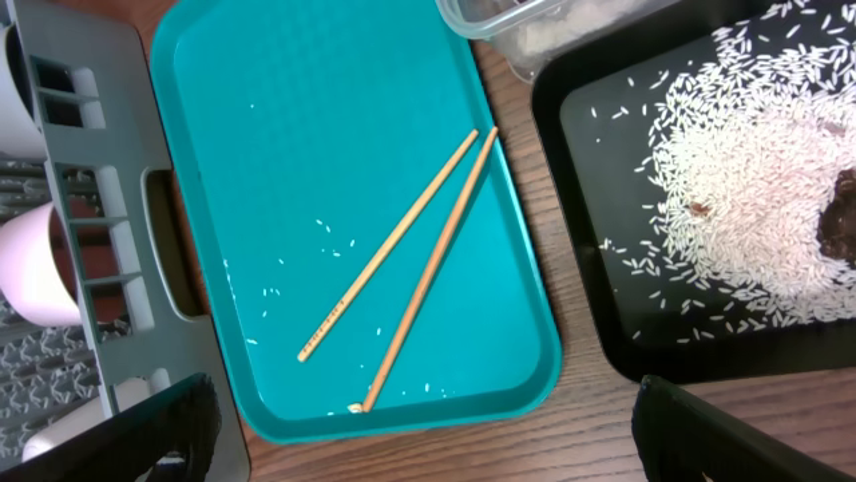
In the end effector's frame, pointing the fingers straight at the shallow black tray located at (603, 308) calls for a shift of 11.0 centimetres to the right and 7.9 centimetres down.
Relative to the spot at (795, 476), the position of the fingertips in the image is higher.
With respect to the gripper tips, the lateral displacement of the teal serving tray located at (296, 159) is 11.0 centimetres to the left.
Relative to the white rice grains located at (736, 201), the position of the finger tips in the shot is lower.
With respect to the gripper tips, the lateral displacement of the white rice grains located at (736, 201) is 17.1 centimetres to the right.
